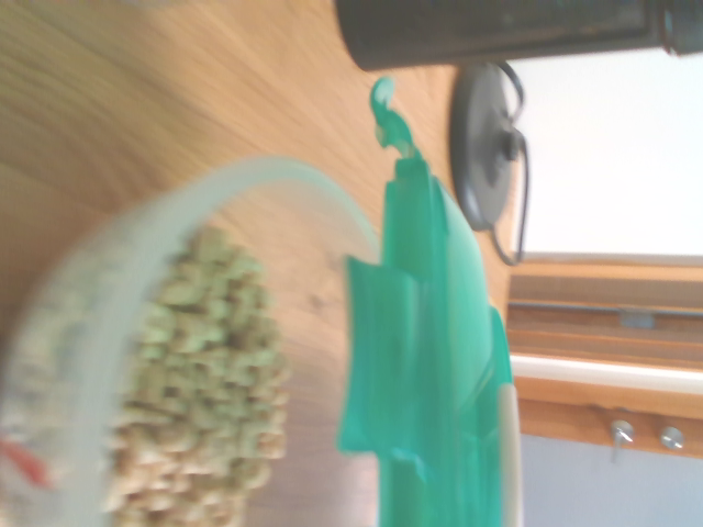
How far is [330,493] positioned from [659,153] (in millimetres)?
579

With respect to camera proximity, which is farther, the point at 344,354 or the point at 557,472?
the point at 557,472

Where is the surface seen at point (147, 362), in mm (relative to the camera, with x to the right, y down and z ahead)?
(-71, 37, 232)

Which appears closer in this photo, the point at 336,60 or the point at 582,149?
the point at 336,60

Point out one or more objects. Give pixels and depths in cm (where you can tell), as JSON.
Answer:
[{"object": "container", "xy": [166, 363], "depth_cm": 23.9}, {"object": "lid", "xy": [434, 363]}]

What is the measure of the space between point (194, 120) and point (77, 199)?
0.229 feet

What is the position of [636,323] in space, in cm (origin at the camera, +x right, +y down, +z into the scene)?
(83.7, 19.5, 198.2)

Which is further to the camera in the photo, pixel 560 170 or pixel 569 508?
pixel 569 508

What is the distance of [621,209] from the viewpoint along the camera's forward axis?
2.973 ft

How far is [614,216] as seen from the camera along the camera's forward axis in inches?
36.62

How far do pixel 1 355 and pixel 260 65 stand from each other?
180mm

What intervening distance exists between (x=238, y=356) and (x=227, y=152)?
9.4 centimetres

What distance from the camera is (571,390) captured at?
6.954 feet

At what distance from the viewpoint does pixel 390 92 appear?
43.1 centimetres

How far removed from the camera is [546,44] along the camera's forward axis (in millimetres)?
353

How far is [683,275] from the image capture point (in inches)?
41.25

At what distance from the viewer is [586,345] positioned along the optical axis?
6.594 ft

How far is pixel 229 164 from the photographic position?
303 millimetres
